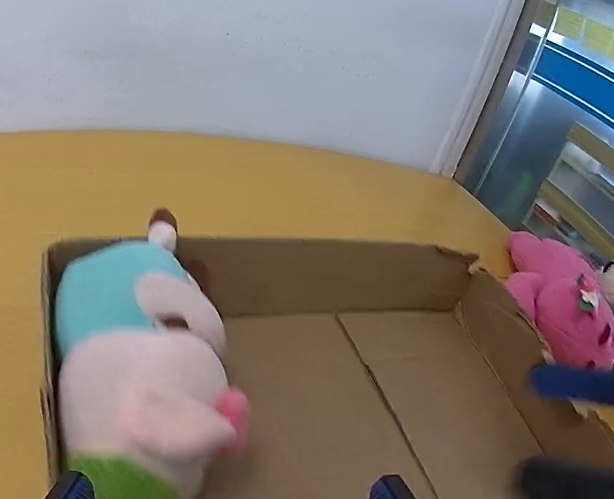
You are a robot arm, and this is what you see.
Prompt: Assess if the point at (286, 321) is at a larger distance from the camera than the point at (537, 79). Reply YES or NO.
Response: NO

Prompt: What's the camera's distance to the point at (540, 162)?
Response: 0.916 metres

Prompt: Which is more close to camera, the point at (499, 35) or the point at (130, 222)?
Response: the point at (130, 222)

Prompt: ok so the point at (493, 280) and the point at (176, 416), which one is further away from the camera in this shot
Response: the point at (493, 280)

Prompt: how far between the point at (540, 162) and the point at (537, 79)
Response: 0.195 metres

